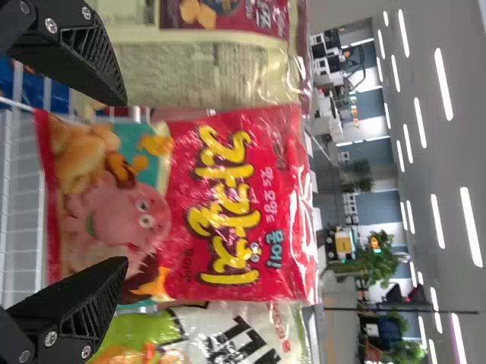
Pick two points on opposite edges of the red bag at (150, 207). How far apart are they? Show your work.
Actual span ~ 21.1 cm
Edges: (49, 210), (311, 203)
Span in the image = sqrt((311 - 49)**2 + (210 - 203)**2) = 262 px
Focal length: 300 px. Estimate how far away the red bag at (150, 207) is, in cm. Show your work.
Depth = focal length * actual span / span in the image = 300 * 21.1 / 262 = 24.2 cm
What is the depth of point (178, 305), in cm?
24.3
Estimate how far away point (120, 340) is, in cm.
21.9
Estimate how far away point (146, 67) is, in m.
0.265
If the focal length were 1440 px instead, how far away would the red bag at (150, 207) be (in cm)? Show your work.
Depth = focal length * actual span / span in the image = 1440 * 21.1 / 262 = 116.0 cm
